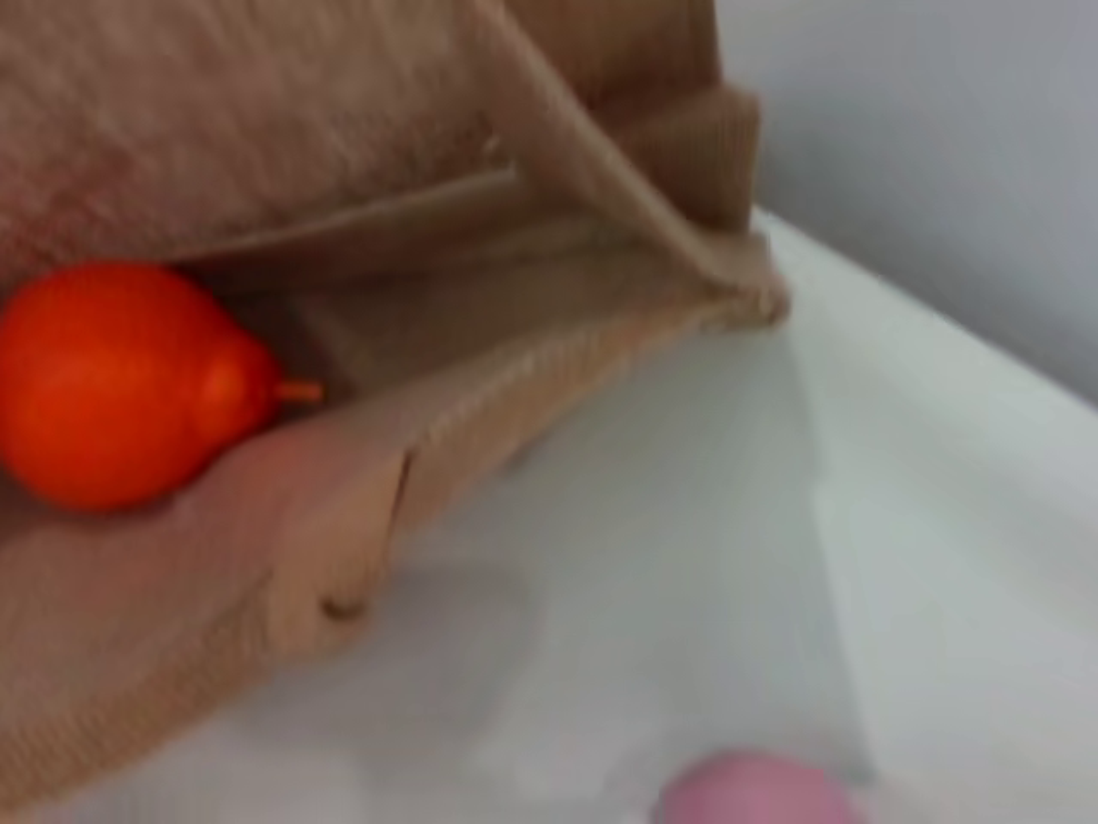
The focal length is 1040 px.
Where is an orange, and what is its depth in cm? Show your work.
Location: (112, 387)
Edges: (61, 271), (192, 476)
Size in the image = sqrt((192 - 61)^2 + (476 - 271)^2) = 243 px
Physical size: about 7.3 cm
Depth = focal length * physical size / size in the image = 1040 * 7.3 / 243 = 31.2 cm
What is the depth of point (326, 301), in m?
0.378
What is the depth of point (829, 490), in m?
0.336
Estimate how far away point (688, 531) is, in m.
0.329
